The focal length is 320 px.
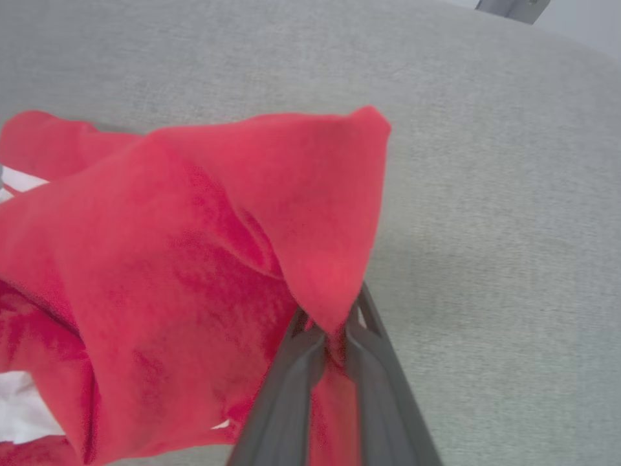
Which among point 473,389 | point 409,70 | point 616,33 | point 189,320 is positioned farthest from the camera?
point 616,33

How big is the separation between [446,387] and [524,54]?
268mm

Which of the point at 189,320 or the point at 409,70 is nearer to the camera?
the point at 189,320

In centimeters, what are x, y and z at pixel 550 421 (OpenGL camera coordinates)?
(15.2, -12.0, -18.9)

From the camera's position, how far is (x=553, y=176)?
230mm

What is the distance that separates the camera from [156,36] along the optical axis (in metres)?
0.233

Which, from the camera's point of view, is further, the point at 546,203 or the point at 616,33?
the point at 616,33

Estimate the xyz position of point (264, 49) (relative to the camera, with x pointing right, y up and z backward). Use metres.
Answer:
(-0.034, 0.136, -0.237)

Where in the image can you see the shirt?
[173,259]

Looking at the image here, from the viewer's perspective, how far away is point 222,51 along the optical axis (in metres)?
0.233

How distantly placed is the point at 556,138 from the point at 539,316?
14.0 centimetres

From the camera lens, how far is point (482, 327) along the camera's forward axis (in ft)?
0.646

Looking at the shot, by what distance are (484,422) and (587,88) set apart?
264 millimetres

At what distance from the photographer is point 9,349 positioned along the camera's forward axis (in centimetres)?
14.9

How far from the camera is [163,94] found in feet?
0.715

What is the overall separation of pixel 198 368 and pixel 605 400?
25.5 centimetres

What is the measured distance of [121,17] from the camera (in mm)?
236

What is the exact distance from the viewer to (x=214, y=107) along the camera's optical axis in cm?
21.8
